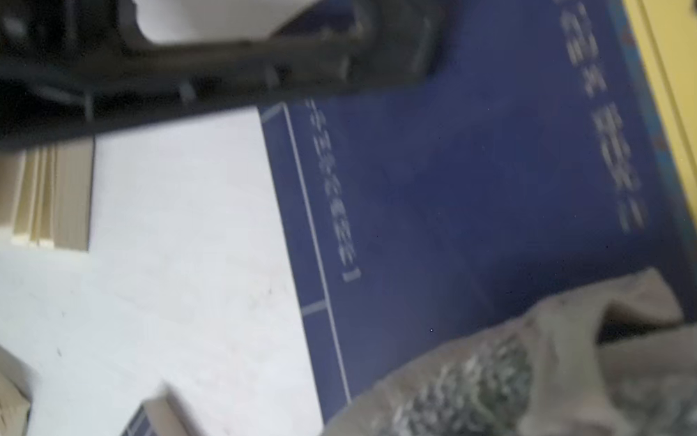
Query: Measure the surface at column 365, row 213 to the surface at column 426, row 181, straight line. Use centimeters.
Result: Approx. 1.7 centimeters
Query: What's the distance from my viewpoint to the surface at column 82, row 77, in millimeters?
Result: Approx. 94 millimeters
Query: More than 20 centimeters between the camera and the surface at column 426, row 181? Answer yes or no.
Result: No
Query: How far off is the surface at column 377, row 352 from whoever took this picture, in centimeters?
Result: Approx. 11.0 centimeters
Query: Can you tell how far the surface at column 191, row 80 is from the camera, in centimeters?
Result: Approx. 9.8 centimeters
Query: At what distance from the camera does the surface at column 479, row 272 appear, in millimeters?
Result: Approx. 99 millimeters
